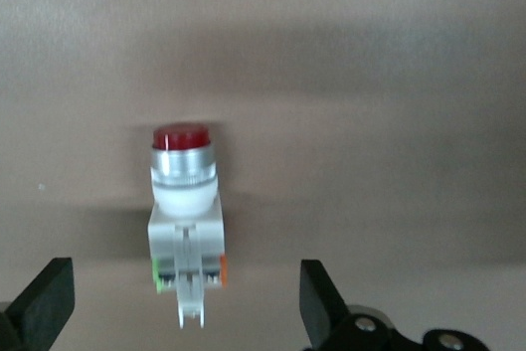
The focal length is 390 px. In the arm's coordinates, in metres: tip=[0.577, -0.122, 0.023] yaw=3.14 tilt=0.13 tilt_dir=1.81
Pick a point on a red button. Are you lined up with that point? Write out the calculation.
Red button: pixel (184, 220)
Spot straight below the gripper: (186, 281)
Offset right in the image ≈ 0.000 m
Offset up in the image ≈ 0.029 m
Image right, in the arm's axes = (cos(yaw), sin(yaw)) = (cos(3.14), sin(3.14)) = (-1.000, 0.002)
Image up, in the arm's axes = (-sin(yaw), cos(yaw)) = (-0.002, -1.000)
Move = offset right * image right + offset up * image up = 0.000 * (-1.000, 0.002) + 0.029 * (-0.002, -1.000) = (0.000, -0.029) m
Goal = tip + move = (0.577, -0.122) + (0.000, -0.029) = (0.577, -0.151) m
Length of the move = sqrt(0.000^2 + (-0.029)^2) = 0.029 m
Lined up (within 0.02 m)? 0.029 >= 0.02, so no
